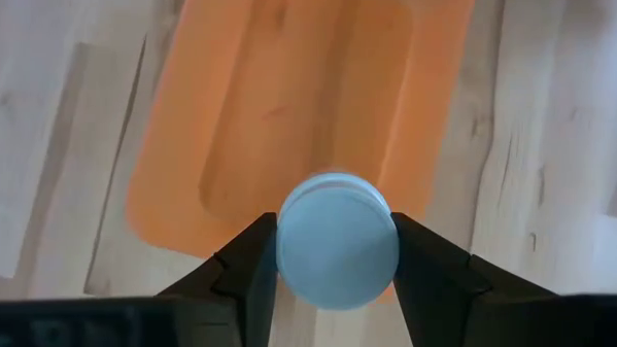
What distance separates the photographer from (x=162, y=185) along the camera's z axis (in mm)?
215

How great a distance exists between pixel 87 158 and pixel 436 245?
8.77 inches

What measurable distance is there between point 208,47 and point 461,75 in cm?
16.8

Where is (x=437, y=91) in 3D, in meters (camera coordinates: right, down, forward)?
(0.084, -0.054, 0.219)

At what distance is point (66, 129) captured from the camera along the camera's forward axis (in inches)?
8.52

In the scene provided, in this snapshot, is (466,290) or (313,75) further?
(313,75)

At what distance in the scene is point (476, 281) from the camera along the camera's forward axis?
6.4 centimetres

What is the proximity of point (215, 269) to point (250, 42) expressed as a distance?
18.6 centimetres

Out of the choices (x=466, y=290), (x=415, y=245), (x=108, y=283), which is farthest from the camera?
(x=108, y=283)

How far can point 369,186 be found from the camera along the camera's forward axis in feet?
0.34

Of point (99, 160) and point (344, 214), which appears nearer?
point (344, 214)

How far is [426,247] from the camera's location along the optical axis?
0.264 feet

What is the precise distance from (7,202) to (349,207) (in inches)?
9.34

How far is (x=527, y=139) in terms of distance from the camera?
221mm

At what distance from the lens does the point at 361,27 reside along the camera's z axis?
22.0cm

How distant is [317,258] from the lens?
9.6 centimetres

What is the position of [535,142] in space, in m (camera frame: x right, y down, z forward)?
(0.150, -0.020, 0.221)

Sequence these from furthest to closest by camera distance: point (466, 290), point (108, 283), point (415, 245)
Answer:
point (108, 283) > point (415, 245) > point (466, 290)

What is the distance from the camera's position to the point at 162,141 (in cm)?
21.7

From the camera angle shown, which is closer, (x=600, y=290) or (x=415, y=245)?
(x=415, y=245)

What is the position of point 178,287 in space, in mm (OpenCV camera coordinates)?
(-24, 21, 61)

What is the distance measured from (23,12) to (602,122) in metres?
0.39
